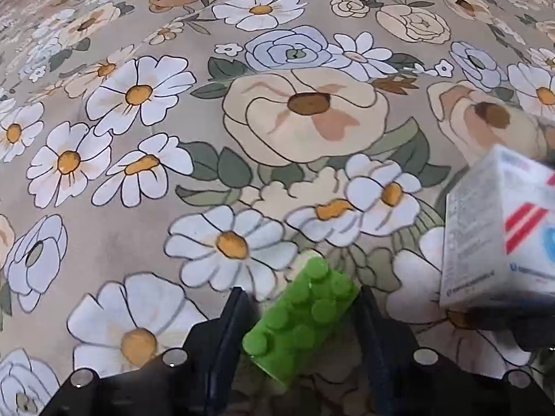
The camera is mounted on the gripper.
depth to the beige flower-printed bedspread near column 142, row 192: 140 mm
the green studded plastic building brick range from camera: 98 mm
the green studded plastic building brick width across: 21 mm
